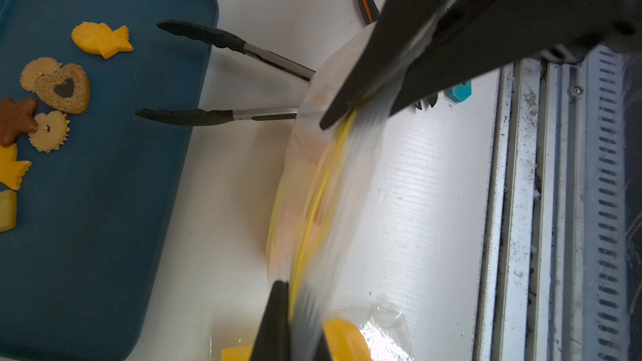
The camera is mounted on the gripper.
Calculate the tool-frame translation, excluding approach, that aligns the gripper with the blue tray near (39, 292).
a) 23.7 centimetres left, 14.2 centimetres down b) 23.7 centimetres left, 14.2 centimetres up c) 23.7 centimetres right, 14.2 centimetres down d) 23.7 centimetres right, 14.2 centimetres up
a
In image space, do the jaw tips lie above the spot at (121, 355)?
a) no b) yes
b
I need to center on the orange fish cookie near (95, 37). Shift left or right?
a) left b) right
a
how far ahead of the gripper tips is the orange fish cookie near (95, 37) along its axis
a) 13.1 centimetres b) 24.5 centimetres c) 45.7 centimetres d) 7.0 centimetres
b
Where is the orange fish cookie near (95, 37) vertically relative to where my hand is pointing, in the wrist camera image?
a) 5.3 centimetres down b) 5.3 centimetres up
b
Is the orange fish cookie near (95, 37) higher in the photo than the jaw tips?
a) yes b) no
a
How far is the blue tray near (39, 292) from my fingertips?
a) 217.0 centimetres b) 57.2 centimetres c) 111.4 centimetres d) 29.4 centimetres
d
